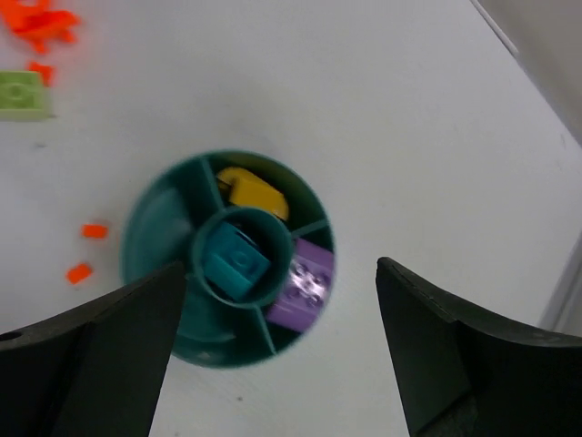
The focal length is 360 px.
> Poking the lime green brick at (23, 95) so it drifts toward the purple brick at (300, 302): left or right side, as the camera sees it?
Left.
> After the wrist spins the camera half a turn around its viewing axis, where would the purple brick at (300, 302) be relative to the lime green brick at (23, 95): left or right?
Left.
